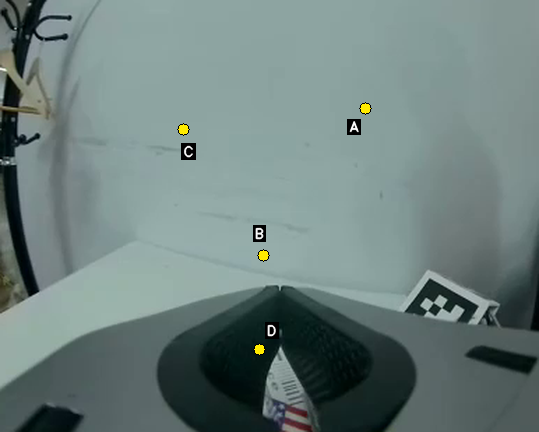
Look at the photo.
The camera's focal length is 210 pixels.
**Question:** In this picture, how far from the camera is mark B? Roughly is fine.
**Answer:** Roughly 55cm

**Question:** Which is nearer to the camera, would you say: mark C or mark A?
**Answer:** Mark A

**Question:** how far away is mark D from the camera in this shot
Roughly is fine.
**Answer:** Roughly 9cm

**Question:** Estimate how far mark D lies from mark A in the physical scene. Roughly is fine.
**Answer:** Roughly 50cm

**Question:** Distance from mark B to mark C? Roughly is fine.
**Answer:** Roughly 39cm

